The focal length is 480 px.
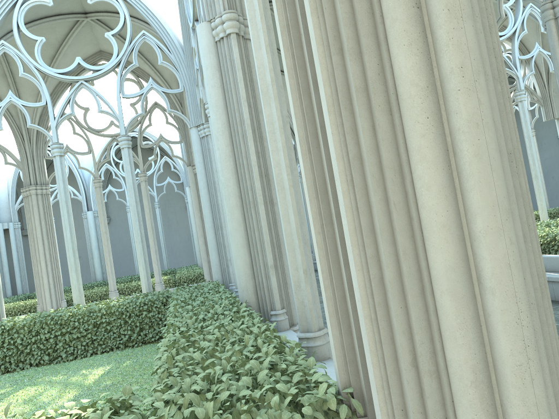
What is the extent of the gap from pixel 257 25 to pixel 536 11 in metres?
10.8

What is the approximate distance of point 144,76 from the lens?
47.4 ft

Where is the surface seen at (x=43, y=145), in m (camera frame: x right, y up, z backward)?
(-6.71, 1.82, -13.76)

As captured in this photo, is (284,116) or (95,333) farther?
(95,333)

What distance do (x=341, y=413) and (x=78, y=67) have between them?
1449 cm

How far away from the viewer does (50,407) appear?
5.53 meters

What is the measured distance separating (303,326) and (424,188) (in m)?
2.48

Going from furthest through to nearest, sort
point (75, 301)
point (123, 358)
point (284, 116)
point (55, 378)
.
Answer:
point (75, 301) > point (123, 358) > point (55, 378) > point (284, 116)

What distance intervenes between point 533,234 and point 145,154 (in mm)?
26537

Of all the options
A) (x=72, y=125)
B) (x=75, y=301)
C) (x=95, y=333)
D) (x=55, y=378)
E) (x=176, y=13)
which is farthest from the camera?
(x=72, y=125)

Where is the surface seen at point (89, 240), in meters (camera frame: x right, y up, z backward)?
(-8.50, -1.41, -21.68)

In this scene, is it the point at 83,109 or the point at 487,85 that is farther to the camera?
the point at 83,109

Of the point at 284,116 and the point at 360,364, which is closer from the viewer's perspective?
the point at 360,364

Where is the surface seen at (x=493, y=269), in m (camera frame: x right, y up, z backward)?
(0.61, -0.17, -1.38)

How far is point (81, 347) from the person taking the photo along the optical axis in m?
8.29

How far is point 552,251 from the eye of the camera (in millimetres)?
7901

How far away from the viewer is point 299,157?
205cm

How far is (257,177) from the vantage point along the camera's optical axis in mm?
5160

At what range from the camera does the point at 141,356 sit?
755 cm

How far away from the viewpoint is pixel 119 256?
25.9m

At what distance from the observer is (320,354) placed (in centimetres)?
365

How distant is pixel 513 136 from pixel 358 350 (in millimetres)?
980

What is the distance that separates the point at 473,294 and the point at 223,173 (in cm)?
414
